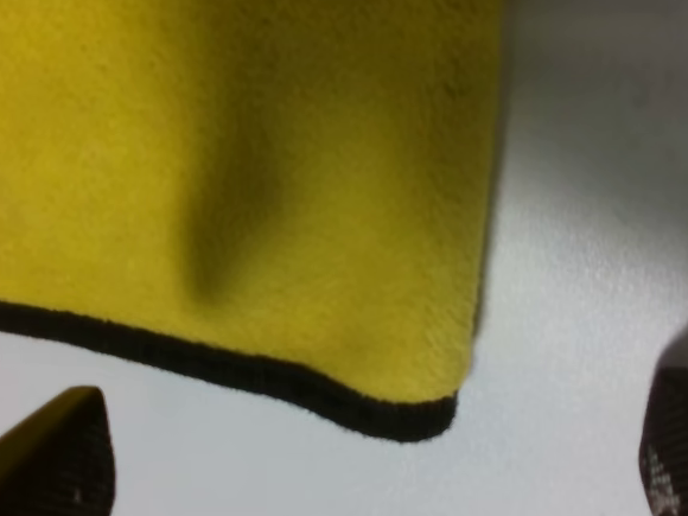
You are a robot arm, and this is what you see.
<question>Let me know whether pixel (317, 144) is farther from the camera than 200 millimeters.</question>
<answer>No.</answer>
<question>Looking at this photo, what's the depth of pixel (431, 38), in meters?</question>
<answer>Roughly 0.104 meters.</answer>
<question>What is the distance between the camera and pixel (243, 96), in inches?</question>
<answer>Roughly 4.5 inches.</answer>
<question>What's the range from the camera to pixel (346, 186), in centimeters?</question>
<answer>Estimated at 11.6 centimeters.</answer>
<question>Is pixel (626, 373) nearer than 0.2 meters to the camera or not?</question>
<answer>Yes.</answer>
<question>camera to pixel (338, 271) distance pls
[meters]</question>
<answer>The depth is 0.122 meters.</answer>
